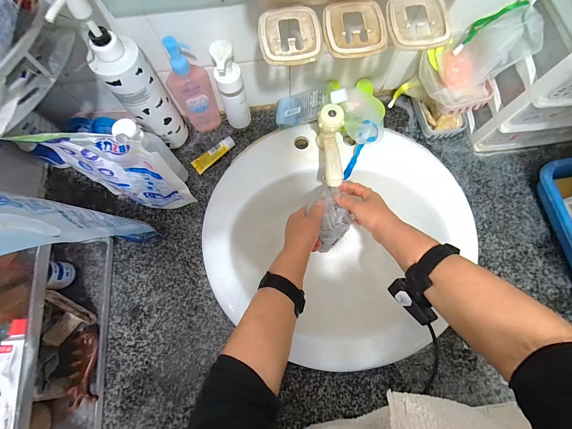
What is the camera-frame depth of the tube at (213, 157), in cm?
52.1
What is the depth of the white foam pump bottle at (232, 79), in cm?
46.8
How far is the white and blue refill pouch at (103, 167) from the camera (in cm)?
40.5
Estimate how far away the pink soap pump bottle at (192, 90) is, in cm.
46.0
